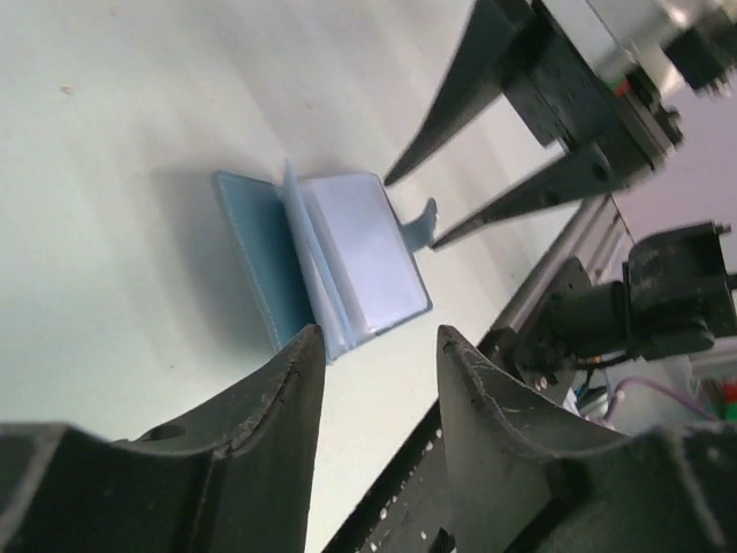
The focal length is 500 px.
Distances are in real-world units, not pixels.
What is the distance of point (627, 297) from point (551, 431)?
0.372m

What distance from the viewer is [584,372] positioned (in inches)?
18.36

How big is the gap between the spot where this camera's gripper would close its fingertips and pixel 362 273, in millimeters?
147

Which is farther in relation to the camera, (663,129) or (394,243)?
(394,243)

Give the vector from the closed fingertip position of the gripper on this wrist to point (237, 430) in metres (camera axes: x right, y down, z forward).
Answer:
(-0.023, 0.005, -0.075)

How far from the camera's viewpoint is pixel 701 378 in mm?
696

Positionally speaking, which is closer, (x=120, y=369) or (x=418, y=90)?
(x=120, y=369)

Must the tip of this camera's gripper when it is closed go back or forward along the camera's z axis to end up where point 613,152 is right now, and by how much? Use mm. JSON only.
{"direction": "forward", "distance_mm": 23}

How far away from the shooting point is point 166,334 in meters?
0.224

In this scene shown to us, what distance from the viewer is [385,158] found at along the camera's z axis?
0.369 m

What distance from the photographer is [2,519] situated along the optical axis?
0.101 ft

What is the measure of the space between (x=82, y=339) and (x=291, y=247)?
0.334ft

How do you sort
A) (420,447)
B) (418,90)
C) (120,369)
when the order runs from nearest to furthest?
1. (120,369)
2. (420,447)
3. (418,90)

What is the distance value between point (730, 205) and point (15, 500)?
75.6 cm

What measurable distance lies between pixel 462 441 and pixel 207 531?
0.051 meters

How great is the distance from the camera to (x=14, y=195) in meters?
0.201

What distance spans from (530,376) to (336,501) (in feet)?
0.676

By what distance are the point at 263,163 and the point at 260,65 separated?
71 millimetres

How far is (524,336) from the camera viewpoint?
40.7 cm

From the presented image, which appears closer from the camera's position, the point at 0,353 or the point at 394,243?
the point at 0,353

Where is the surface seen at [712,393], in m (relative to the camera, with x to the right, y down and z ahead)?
(0.514, 0.175, 0.716)

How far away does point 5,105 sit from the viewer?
0.687 feet

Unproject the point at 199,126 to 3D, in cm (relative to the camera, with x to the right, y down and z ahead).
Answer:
(-9.1, -8.1, 26.9)

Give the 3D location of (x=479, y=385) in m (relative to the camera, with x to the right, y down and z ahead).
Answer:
(0.021, 0.021, 0.094)

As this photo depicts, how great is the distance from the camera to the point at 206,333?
237 mm

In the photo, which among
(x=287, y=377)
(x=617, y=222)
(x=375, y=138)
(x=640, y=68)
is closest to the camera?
(x=287, y=377)

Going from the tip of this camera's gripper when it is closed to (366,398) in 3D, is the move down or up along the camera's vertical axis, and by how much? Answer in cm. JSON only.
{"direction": "down", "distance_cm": 5.3}
